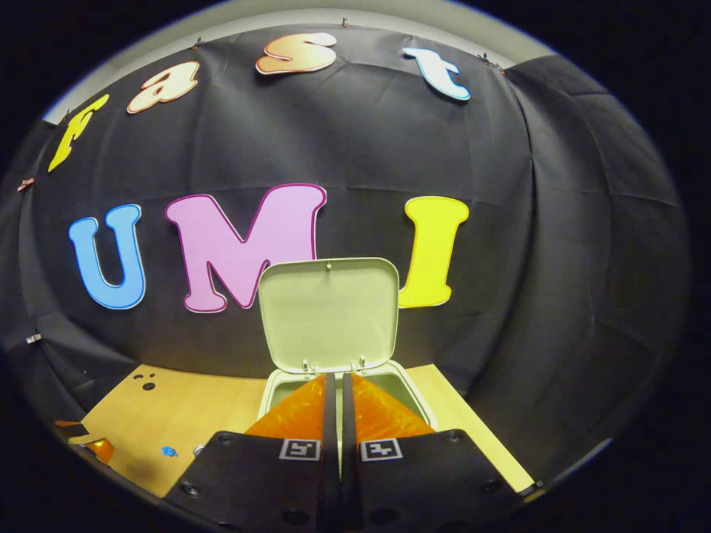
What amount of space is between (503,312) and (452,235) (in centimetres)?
34.9

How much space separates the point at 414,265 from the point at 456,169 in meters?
0.276

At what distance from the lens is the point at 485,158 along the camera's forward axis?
479 millimetres

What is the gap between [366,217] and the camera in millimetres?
472

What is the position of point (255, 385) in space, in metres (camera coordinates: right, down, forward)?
(-0.301, 0.416, 0.601)

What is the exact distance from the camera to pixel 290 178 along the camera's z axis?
42.4cm

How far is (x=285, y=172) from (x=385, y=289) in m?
0.321

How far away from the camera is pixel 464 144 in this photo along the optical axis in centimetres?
46.2

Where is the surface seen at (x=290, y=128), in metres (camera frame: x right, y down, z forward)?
(-0.124, -0.320, 0.392)

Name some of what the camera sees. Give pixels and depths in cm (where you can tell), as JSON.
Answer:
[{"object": "paper", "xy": [169, 451]}, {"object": "raised lid", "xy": [329, 314], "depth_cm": 30.1}]

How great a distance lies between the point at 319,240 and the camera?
47.0 centimetres

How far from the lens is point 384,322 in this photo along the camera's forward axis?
31.7cm

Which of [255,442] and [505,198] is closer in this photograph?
[255,442]

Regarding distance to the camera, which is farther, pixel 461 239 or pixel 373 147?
pixel 461 239

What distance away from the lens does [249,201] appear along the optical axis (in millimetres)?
420

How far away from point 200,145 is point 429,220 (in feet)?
1.746

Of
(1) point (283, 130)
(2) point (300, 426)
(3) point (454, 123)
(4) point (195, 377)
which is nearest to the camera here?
(2) point (300, 426)

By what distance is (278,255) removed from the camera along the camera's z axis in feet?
1.519
